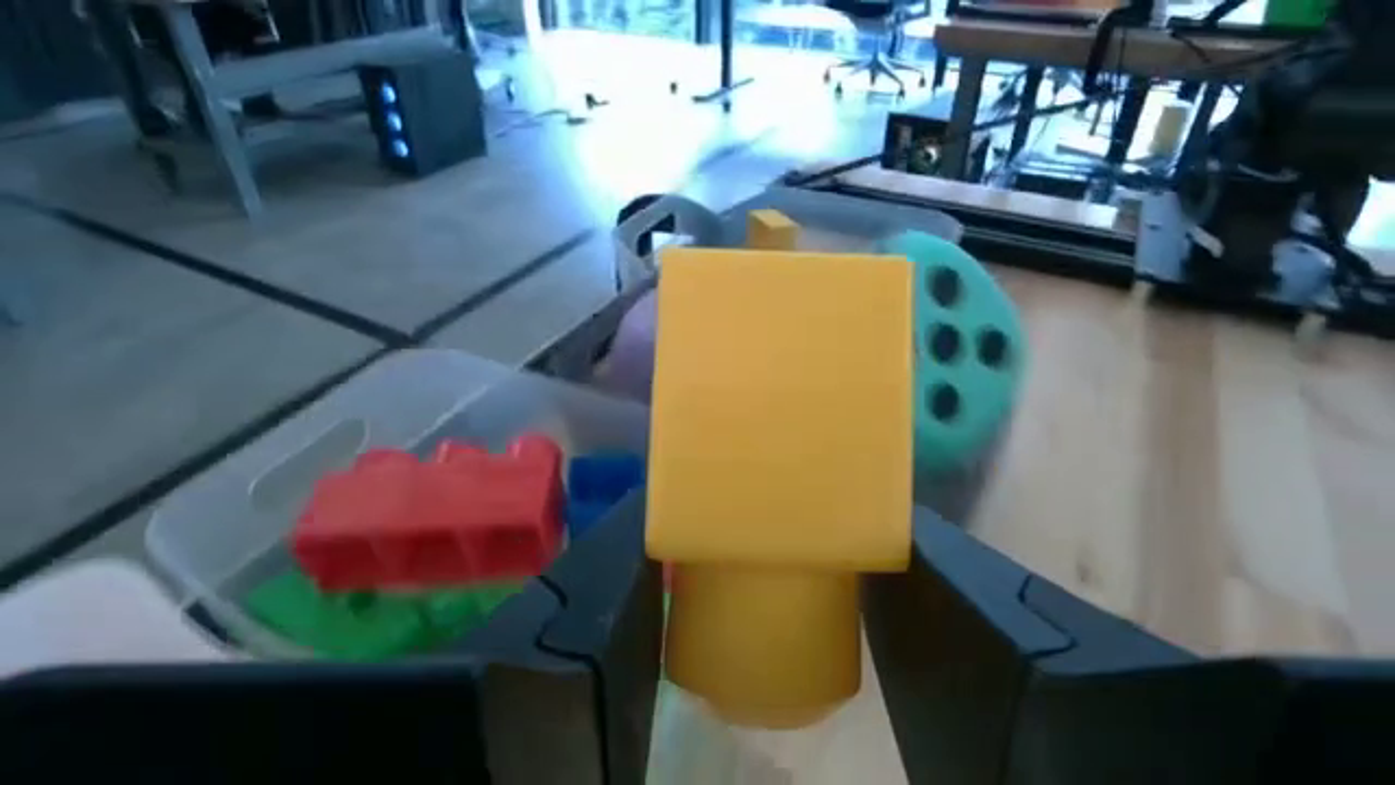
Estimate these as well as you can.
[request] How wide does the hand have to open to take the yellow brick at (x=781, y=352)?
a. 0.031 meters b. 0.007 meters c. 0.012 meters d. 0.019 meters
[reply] a. 0.031 meters
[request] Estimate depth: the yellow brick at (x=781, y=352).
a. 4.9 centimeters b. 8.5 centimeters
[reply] b. 8.5 centimeters
